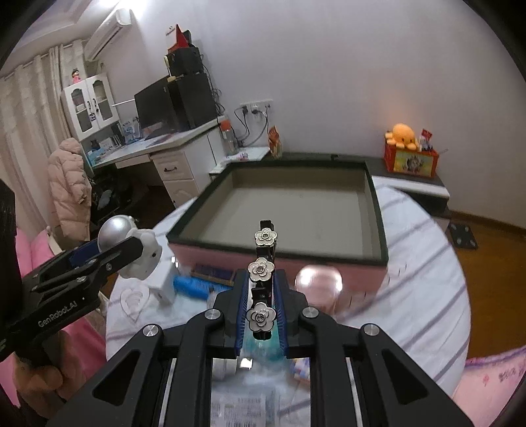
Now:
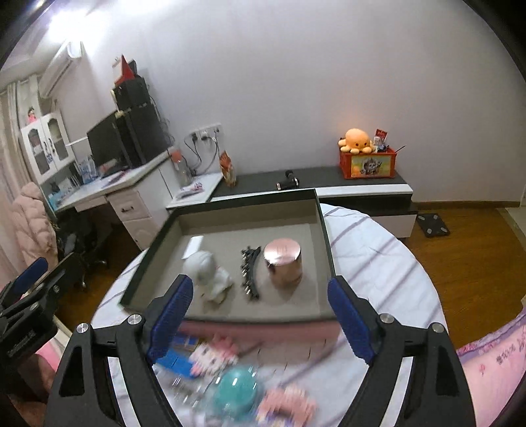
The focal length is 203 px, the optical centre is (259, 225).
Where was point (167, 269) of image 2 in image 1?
[216, 216]
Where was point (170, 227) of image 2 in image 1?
[224, 178]
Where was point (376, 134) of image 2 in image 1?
[422, 133]
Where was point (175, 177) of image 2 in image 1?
[222, 145]
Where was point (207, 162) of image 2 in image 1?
[255, 135]
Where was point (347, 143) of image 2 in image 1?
[394, 136]
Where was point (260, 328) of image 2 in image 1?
[311, 264]
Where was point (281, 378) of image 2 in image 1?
hidden
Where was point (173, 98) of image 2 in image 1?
[226, 70]
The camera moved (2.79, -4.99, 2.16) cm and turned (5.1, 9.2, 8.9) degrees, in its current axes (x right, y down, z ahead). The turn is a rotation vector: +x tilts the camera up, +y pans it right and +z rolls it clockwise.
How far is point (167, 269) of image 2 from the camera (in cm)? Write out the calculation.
In image 1: (216, 216)
Lens distortion: too large to triangulate
Depth ≈ 33.4 cm
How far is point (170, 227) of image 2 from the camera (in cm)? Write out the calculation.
In image 1: (224, 178)
Lens distortion: too large to triangulate
Depth ≈ 37.3 cm
